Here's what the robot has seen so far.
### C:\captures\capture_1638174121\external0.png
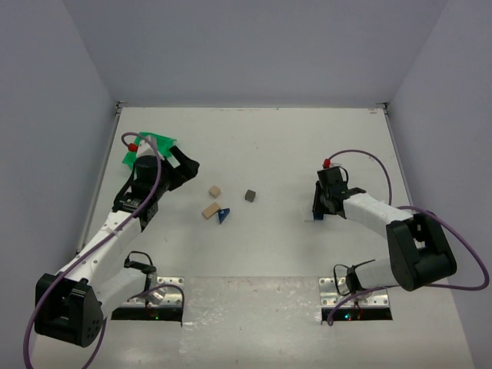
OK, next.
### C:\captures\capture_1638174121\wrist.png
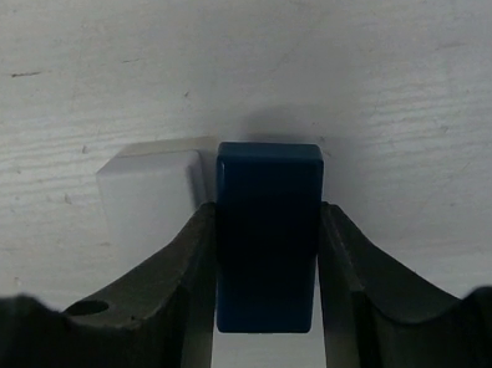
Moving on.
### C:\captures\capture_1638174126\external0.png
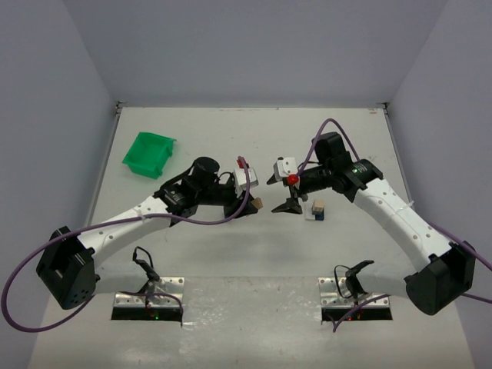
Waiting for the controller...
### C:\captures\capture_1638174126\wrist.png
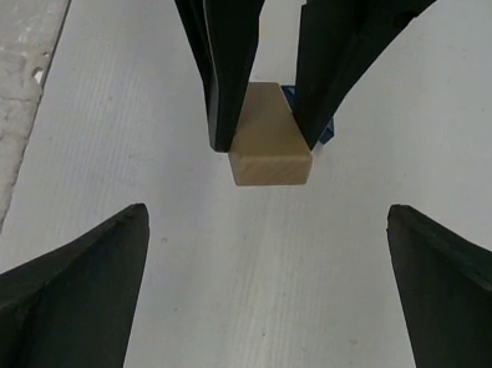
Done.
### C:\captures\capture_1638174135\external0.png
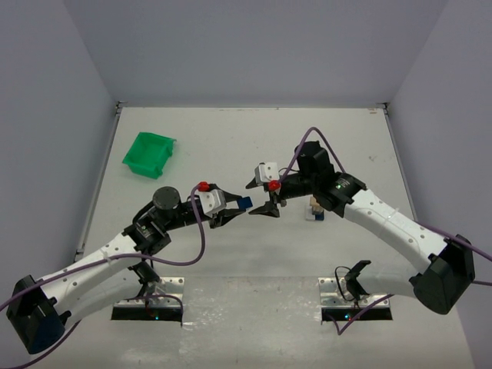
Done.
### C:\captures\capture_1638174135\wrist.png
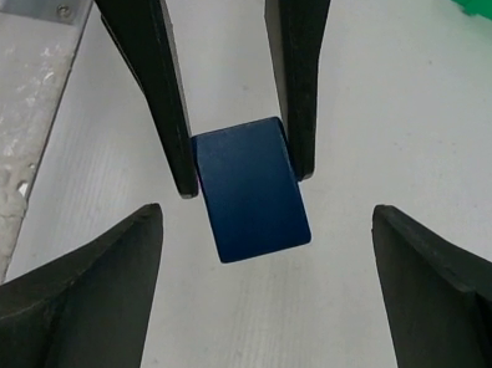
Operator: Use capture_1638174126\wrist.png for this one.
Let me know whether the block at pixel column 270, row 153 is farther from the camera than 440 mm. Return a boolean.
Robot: false
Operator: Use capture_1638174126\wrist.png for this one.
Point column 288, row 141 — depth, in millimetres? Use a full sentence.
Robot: From where the picture was taken, point column 288, row 141 is about 199 mm away.
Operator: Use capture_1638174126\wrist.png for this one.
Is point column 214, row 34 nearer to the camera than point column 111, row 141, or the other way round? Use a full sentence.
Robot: Comparing point column 111, row 141 with point column 214, row 34, the nearer to the camera is point column 214, row 34.
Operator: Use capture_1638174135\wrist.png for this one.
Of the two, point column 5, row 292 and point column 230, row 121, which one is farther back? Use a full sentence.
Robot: Seen from the camera, of point column 5, row 292 and point column 230, row 121 the further one is point column 230, row 121.
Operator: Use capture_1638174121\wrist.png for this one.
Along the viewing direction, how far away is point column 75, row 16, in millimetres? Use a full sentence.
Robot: Point column 75, row 16 lies at roughly 145 mm from the camera.
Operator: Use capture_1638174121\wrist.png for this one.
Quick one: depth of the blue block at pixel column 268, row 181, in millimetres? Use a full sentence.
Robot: Seen from the camera, the blue block at pixel column 268, row 181 lies at a depth of 134 mm.
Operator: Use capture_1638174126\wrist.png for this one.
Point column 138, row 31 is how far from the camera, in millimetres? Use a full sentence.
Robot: Relative to the camera, point column 138, row 31 sits at a depth of 398 mm.
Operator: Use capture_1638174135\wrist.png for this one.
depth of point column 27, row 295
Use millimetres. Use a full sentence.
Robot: Along the camera's viewing axis, point column 27, row 295 is 83 mm out.
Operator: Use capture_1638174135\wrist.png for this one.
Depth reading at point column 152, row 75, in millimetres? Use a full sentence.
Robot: The camera's distance to point column 152, row 75 comes out to 133 mm.
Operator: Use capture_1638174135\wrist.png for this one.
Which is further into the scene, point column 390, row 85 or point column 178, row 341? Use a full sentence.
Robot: Given point column 390, row 85 and point column 178, row 341, the farther one from the lens is point column 390, row 85.
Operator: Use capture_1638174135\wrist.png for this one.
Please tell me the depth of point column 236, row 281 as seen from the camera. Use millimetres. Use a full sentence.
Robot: Looking through the camera, point column 236, row 281 is about 378 mm away.
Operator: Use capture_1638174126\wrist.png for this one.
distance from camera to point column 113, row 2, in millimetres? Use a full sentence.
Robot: The picture puts point column 113, row 2 at a depth of 401 mm.
